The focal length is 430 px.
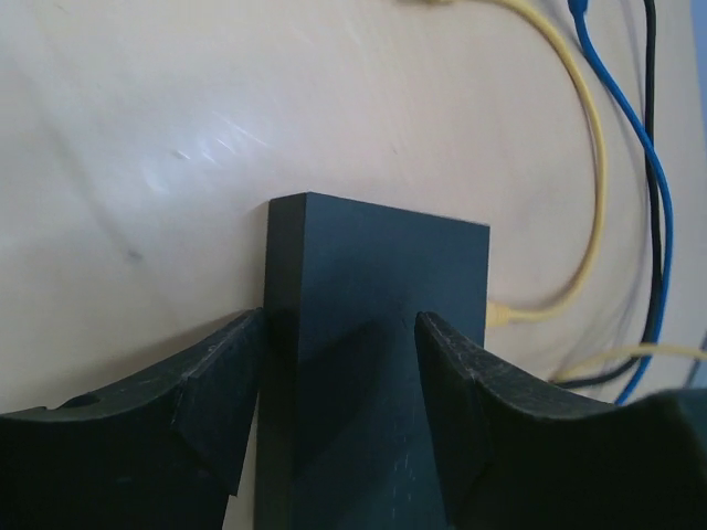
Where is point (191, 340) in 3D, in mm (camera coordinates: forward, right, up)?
(135, -52, -22)

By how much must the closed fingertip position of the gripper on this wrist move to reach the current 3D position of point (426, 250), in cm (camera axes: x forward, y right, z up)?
(1.6, 3.3, 2.4)

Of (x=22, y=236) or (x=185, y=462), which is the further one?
(x=22, y=236)

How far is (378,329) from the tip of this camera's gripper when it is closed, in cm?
1.4

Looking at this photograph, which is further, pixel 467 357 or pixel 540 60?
pixel 540 60

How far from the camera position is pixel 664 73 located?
1.306ft

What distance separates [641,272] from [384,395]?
33.7cm

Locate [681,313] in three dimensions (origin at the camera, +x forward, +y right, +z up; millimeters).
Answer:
(462, 351, -45)

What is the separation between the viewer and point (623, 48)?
337 millimetres

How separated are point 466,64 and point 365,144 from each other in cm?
8.3

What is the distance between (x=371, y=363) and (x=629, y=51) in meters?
0.358

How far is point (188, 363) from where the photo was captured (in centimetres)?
9.5

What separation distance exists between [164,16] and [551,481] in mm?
148

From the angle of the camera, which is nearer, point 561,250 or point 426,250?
point 426,250

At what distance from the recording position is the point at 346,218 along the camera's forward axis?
141mm

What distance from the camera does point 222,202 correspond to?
0.457 feet

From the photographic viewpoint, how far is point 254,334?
0.133m

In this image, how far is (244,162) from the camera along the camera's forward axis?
5.65 inches

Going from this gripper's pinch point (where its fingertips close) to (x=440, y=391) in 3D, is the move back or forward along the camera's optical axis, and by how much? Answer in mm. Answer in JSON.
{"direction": "back", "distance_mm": 41}

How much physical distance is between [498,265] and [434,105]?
0.094 meters

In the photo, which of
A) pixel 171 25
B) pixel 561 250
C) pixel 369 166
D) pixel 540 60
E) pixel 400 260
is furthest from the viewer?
pixel 561 250

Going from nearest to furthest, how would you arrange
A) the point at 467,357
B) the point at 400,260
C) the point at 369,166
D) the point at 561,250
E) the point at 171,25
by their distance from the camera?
the point at 467,357 → the point at 171,25 → the point at 400,260 → the point at 369,166 → the point at 561,250

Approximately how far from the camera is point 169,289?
130 mm

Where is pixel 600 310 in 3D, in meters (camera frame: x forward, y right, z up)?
(0.328, 0.186, -0.030)

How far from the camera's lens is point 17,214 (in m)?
0.106

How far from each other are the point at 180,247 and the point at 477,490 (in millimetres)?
104

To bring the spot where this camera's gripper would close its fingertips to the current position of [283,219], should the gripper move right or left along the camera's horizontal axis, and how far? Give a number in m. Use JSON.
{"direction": "left", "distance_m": 0.018}
